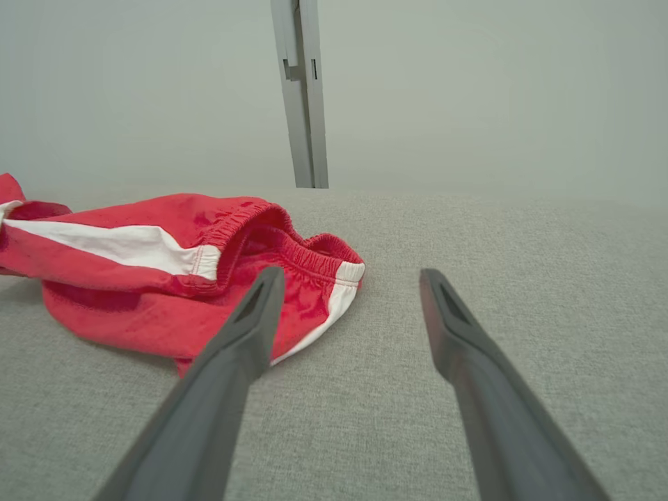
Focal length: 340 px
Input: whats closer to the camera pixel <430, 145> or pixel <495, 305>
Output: Pixel <495, 305>
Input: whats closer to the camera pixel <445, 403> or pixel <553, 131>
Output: Pixel <445, 403>
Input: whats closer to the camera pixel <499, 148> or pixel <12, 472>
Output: Pixel <12, 472>
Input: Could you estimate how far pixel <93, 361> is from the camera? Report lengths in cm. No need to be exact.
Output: 23 cm
